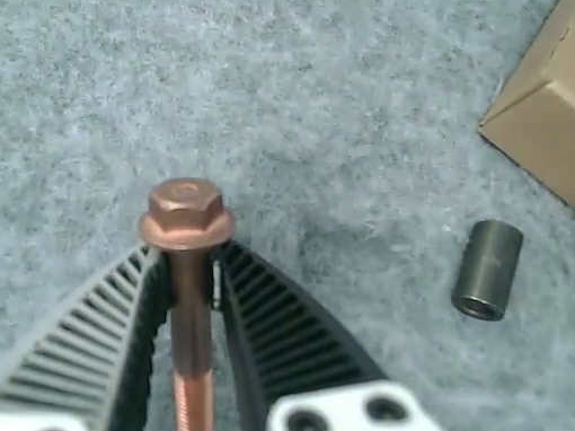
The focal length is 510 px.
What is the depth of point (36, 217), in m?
0.180
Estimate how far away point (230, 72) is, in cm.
21.8
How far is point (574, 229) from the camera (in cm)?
21.0
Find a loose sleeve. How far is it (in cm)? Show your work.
Location: (486, 269)
Edges: (474, 317), (501, 222)
Span in the image = √((501 − 474)² + (317 − 222)²) = 99 px
Actual span ≈ 3.9 cm
Distance from the camera = focal length × actual span ÷ span in the image = 510 × 3.9 ÷ 99 = 20.1 cm
